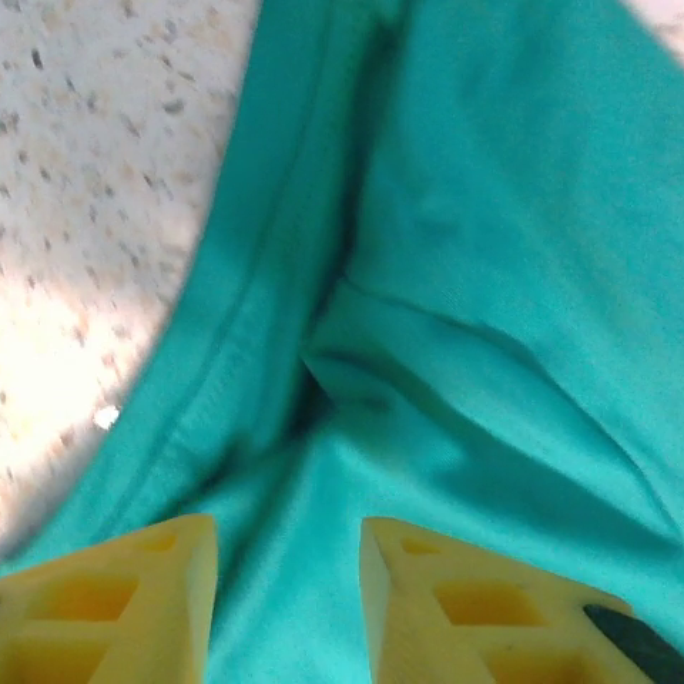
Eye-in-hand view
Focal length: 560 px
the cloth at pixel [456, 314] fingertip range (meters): 0.068
